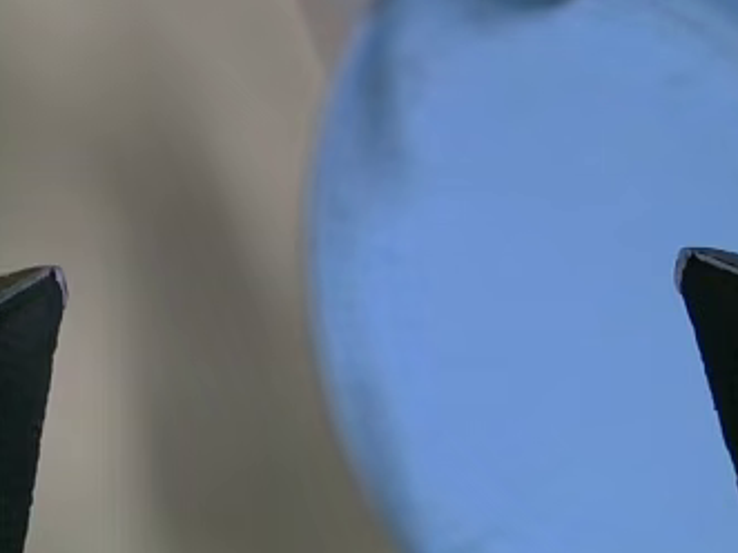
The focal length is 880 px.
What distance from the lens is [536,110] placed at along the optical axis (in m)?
0.216

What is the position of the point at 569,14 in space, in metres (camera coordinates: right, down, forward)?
(0.050, -0.066, 0.222)

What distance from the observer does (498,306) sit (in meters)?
0.198

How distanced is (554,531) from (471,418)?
29 millimetres

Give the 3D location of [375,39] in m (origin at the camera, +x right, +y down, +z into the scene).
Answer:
(0.001, -0.053, 0.194)

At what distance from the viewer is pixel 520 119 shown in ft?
0.701

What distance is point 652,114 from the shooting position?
233 millimetres

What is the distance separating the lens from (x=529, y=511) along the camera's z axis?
0.188 meters

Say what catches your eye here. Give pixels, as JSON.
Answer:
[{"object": "blue plate", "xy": [585, 351]}]

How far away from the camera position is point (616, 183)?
8.75 inches

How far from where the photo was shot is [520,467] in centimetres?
18.9

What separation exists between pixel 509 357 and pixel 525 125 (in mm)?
57

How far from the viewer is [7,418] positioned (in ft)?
0.263

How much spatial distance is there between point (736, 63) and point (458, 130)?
0.300 feet

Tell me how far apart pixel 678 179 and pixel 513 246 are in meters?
0.057
